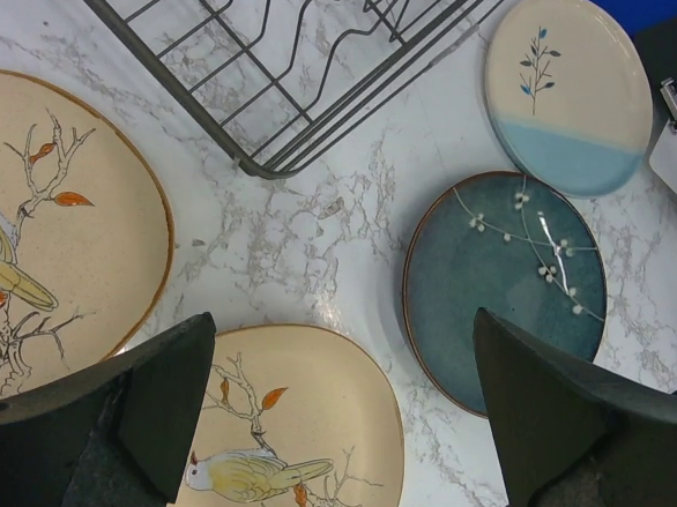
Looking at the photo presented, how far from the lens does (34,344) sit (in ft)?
0.920

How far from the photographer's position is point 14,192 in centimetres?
28.5

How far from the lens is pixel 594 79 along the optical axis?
458 millimetres

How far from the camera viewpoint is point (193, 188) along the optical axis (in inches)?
13.03

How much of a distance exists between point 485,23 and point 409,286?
0.888 feet

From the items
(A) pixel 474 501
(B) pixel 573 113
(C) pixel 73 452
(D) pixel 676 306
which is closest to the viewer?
(C) pixel 73 452

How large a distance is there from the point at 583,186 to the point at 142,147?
39.9 centimetres

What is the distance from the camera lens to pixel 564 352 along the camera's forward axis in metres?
0.099

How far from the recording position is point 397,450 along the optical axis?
336mm

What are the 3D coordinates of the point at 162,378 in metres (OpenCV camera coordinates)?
(-0.042, 0.030, 0.107)

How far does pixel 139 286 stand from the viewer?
29.6 cm

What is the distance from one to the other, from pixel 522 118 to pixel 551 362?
385 millimetres

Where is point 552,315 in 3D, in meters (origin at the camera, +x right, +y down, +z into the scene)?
(0.199, 0.058, 0.413)

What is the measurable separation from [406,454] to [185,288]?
22.1cm

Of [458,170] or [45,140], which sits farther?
[458,170]

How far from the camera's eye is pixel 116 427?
0.282ft

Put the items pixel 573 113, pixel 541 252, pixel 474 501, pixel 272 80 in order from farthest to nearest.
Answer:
pixel 573 113 → pixel 541 252 → pixel 474 501 → pixel 272 80

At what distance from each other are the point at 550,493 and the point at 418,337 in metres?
0.266

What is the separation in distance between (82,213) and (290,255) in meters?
0.143

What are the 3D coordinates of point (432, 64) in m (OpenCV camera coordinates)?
(0.084, -0.170, 0.407)

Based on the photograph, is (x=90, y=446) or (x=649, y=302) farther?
(x=649, y=302)

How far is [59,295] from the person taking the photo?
0.947ft

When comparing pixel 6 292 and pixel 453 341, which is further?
pixel 453 341
